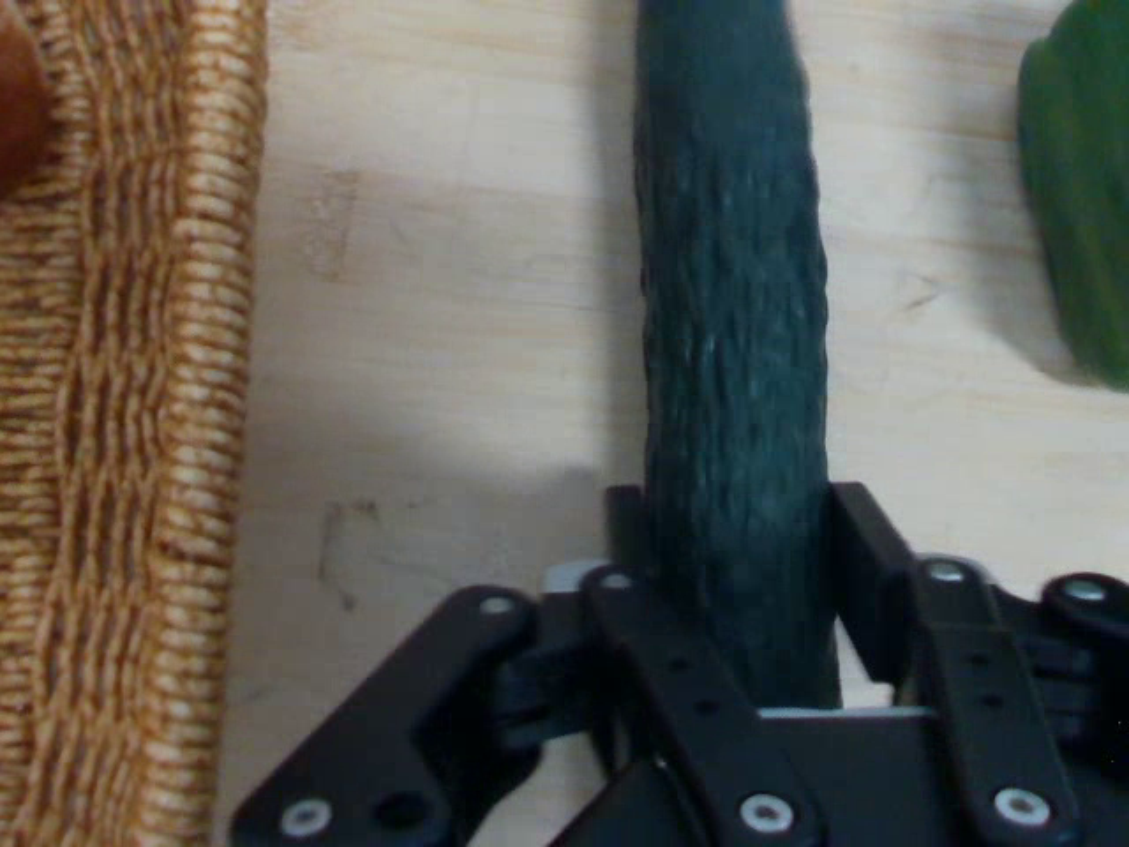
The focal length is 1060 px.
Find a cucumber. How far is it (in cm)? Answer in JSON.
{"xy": [732, 406], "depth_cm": 17.9}
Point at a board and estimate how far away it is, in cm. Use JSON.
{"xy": [461, 353], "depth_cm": 22.2}
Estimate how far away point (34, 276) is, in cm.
20.6
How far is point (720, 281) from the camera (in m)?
0.184
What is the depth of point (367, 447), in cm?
21.7
